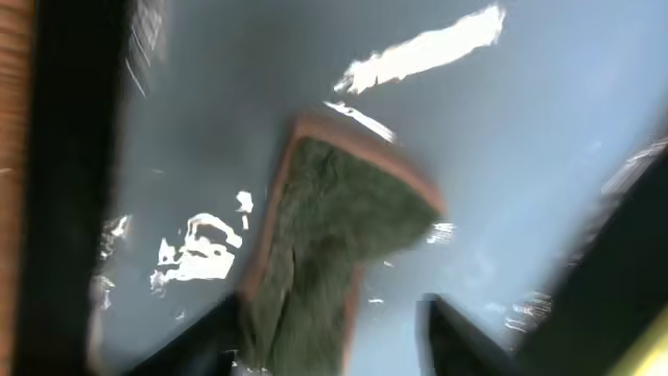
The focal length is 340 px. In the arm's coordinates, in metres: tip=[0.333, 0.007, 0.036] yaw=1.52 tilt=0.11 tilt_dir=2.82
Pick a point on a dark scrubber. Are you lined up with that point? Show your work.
Dark scrubber: pixel (356, 205)
Spot straight below the gripper: (330, 278)
Gap right in the picture ≈ 0.008 m
Gap up in the picture ≈ 0.023 m
Picture right, in the arm's axes = (cos(yaw), sin(yaw)) = (cos(1.52), sin(1.52)) = (0.051, 0.999)
Picture up, in the arm's axes = (-sin(yaw), cos(yaw)) = (-0.999, 0.051)
Move = gap right × picture right + gap up × picture up = 0.008 × (0.051, 0.999) + 0.023 × (-0.999, 0.051) = (-0.023, 0.009) m
Goal = tip + move = (0.333, 0.007) + (-0.023, 0.009) = (0.310, 0.016) m
Distance to move = √((-0.023)² + 0.009²) = 0.025 m
Lined up (within 0.02 m)? 0.025 ≥ 0.02, so no
